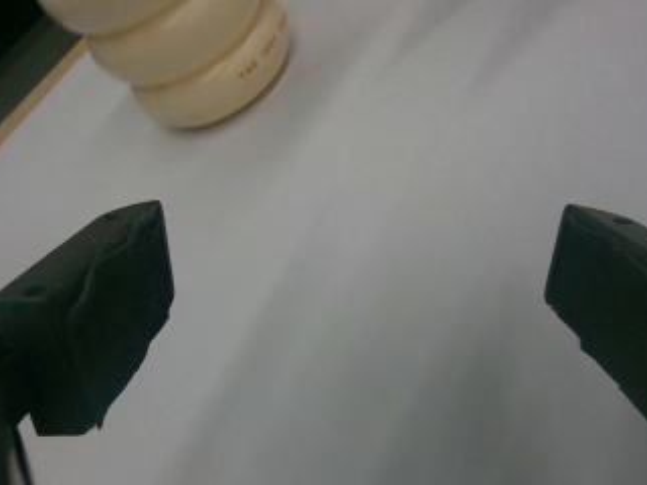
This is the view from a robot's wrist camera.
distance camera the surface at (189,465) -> 15.7cm
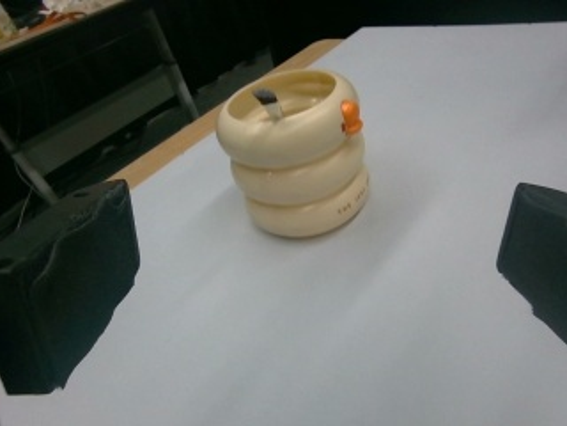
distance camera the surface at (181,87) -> 182.4cm
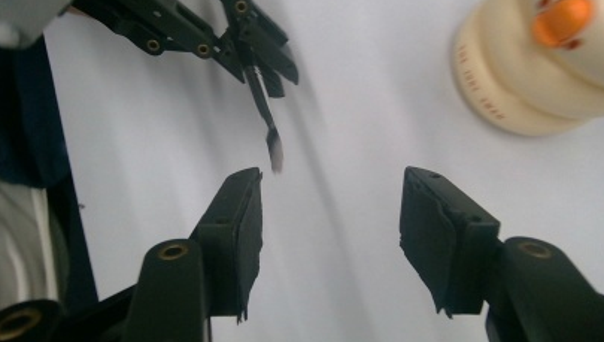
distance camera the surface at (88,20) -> 21.0cm
